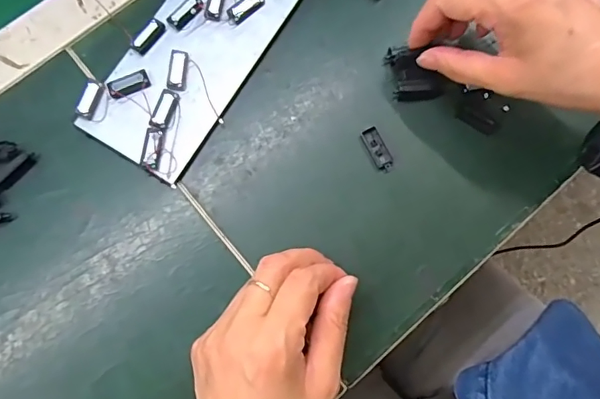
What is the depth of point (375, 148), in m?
0.332
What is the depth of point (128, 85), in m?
0.333
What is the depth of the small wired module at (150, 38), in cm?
34.3
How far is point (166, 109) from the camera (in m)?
0.329
